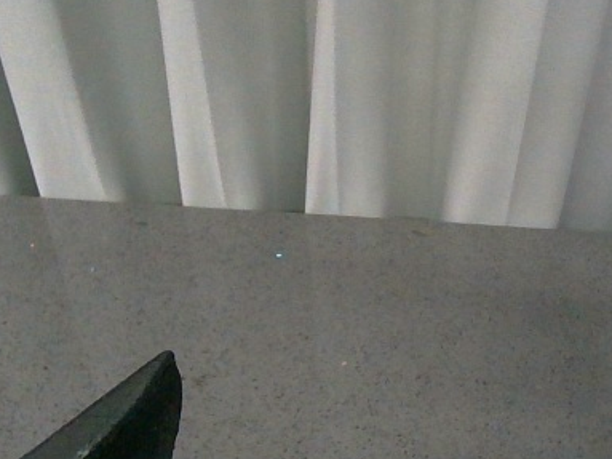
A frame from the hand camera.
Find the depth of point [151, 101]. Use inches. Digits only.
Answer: 26.3
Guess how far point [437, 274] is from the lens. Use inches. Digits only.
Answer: 22.9
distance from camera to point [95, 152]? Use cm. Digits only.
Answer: 67.2
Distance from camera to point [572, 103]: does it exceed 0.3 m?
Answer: yes
